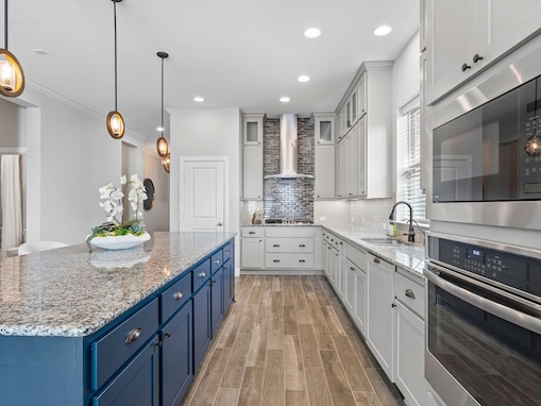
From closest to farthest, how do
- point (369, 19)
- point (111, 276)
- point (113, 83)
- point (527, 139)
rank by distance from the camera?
point (527, 139)
point (111, 276)
point (369, 19)
point (113, 83)

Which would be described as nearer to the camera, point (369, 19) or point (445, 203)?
point (445, 203)

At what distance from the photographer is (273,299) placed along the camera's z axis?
405 centimetres

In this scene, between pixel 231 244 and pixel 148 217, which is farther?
pixel 148 217

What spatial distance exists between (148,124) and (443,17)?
6.55m

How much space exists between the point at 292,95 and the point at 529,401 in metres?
4.61

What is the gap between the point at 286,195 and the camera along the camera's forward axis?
5984 millimetres

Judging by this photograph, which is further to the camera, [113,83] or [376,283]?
[113,83]

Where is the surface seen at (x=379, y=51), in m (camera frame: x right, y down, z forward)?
(1.21, -1.67, 3.43)

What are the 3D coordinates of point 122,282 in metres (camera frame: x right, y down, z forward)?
(-0.64, 0.34, 1.31)

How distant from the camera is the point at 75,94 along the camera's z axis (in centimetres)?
478

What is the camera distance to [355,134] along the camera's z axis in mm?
4243

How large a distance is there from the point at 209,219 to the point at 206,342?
3.19m

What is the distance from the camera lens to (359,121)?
4002mm

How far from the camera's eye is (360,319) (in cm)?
271

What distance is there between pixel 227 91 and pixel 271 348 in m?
3.64

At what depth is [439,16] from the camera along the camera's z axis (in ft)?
3.88

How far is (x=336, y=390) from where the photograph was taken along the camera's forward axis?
2.03 meters

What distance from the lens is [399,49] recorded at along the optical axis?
133 inches

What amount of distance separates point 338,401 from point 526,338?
4.87 feet

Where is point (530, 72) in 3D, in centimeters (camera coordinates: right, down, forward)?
(63, -31, 75)

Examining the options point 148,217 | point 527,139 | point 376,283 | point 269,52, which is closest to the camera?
point 527,139

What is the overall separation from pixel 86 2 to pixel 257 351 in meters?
3.32
